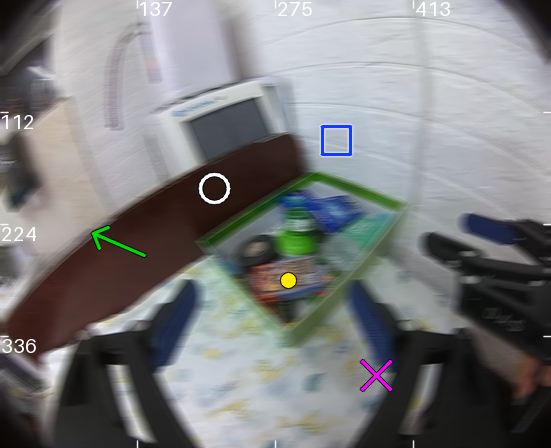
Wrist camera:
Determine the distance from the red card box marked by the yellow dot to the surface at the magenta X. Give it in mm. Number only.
170
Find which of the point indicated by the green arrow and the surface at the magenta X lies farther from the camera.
point indicated by the green arrow
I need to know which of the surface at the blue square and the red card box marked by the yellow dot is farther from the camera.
surface at the blue square
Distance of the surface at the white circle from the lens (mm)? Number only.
323
